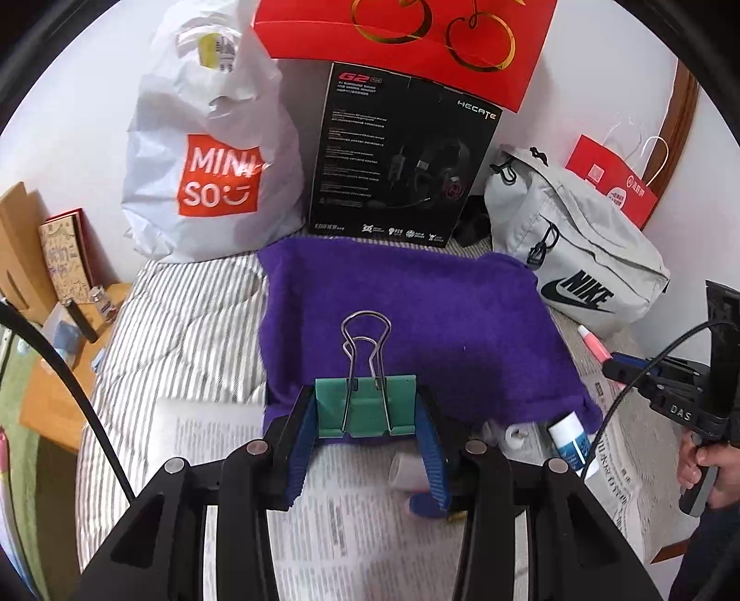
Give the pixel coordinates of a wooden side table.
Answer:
(52, 404)

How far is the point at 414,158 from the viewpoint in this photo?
29.9 centimetres

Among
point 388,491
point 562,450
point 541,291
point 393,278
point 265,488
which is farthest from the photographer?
point 541,291

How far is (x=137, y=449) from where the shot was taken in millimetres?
162

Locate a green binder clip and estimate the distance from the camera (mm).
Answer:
(365,405), 110 mm

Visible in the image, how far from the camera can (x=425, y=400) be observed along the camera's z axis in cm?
10.3

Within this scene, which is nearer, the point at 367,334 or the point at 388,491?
the point at 388,491

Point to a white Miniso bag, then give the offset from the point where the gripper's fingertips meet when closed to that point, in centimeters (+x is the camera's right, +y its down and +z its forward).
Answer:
[208,175], offset (-14.7, -17.1, 8.0)

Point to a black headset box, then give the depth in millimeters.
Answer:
[397,156], 296 millimeters

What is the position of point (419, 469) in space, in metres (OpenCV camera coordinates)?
(0.039, 0.108, 0.185)

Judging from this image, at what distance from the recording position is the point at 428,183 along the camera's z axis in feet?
1.077

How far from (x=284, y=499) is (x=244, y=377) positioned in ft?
0.623

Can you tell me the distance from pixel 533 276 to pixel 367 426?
347mm

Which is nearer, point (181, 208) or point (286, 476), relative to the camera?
point (286, 476)

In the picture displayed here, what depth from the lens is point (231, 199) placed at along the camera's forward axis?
23.4 cm

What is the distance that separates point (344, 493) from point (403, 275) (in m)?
0.248

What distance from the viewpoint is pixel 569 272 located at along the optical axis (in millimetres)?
324

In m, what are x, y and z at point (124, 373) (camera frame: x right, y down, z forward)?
(-0.235, 0.051, 0.198)

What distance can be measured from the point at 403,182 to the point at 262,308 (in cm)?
22.7

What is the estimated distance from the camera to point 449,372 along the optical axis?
270 mm

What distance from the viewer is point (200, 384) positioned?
21.7cm
